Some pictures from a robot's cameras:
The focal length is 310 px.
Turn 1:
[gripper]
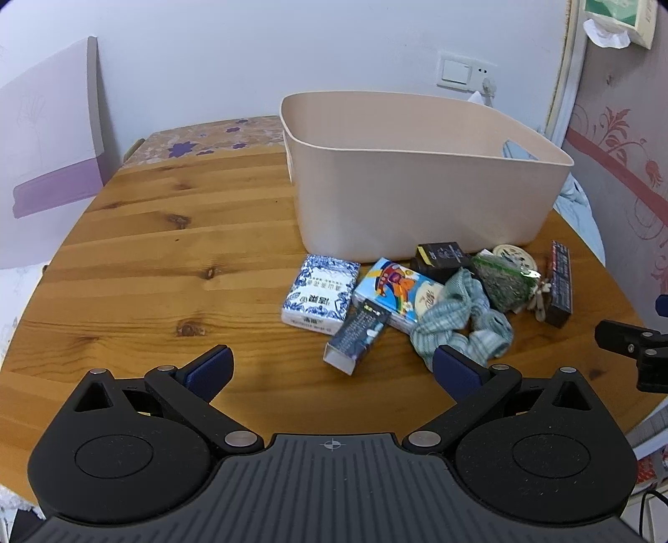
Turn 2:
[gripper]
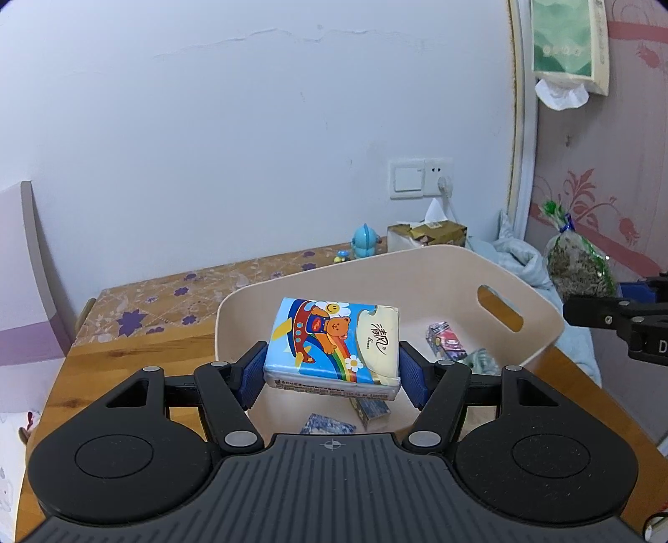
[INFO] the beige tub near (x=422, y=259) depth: 378mm.
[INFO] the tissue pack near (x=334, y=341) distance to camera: 140mm.
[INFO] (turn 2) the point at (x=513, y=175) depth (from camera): 742mm.
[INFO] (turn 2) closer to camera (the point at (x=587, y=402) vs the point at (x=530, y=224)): The point at (x=587, y=402).
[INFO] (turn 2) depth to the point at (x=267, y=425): 283mm.
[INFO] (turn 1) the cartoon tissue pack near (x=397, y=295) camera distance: 239mm.
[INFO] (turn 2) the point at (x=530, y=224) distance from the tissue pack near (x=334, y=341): 852mm.
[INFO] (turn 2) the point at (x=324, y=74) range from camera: 513mm.
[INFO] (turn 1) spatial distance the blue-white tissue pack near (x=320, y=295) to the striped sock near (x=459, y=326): 105mm.
